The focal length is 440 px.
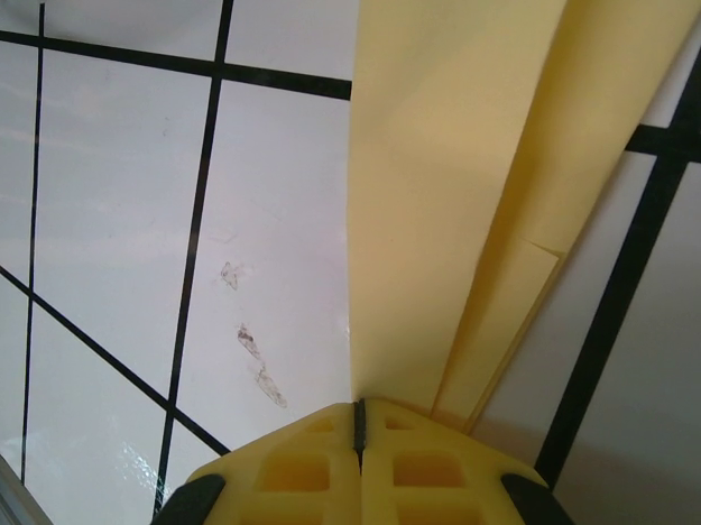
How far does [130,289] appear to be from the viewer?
0.144 metres

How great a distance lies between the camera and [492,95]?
7.4 centimetres

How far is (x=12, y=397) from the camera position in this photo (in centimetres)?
21.0

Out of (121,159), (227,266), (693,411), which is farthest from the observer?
(121,159)

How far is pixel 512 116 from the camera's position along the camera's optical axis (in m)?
0.072

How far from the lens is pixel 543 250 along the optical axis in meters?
0.073

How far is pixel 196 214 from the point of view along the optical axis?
12.2cm

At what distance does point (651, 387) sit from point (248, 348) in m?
0.088

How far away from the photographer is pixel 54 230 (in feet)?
0.558

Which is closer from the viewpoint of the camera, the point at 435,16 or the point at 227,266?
the point at 435,16

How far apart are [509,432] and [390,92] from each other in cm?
6.7

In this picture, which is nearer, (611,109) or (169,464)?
(611,109)

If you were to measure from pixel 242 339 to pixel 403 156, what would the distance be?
0.212ft

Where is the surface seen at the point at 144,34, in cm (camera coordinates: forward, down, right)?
(12.8, -6.6, -6.0)

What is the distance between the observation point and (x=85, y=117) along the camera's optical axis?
0.492ft

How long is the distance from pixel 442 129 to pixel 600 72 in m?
0.025

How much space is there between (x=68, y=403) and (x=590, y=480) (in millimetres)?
187

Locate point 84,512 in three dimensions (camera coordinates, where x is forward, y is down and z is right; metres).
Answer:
(0.179, 0.102, -0.109)

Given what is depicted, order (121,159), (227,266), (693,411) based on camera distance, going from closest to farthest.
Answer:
(693,411), (227,266), (121,159)

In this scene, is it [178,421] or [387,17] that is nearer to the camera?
[387,17]

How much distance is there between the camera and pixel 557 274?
0.239 ft

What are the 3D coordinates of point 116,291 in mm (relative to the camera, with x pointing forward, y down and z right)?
(150, 10, -79)

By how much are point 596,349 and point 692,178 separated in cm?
2.9
